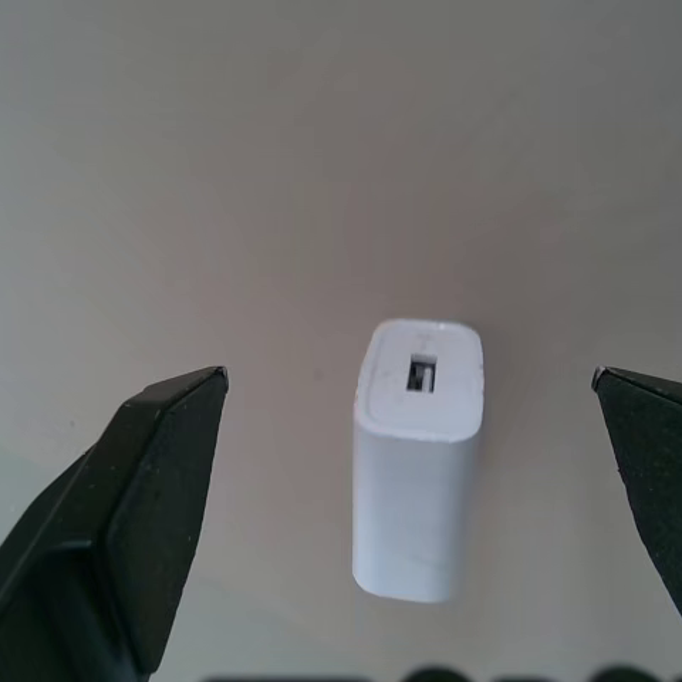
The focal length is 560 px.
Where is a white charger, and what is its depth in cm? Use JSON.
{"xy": [417, 453], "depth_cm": 10.1}
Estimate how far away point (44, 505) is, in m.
0.063
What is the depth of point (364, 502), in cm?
11.0
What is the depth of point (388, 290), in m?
0.123
